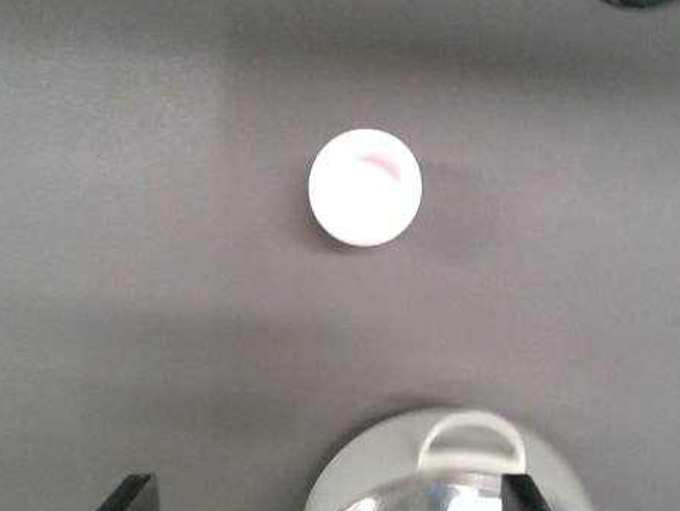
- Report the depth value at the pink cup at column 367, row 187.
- It's about 468 mm away.
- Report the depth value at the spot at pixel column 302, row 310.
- It's about 496 mm away.
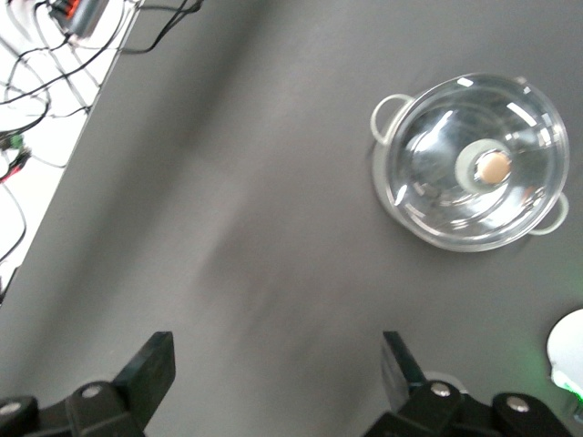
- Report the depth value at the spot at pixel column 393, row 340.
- It's about 140 mm away.
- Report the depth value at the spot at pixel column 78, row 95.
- It's about 638 mm away.
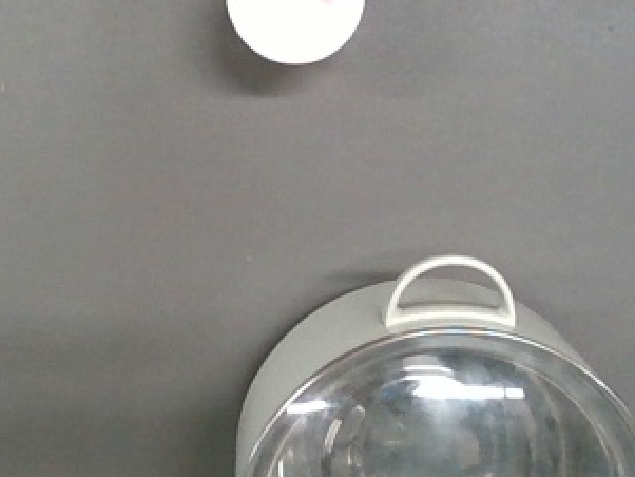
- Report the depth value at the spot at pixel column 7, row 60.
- It's about 531 mm away.
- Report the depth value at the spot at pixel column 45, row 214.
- It's about 548 mm away.
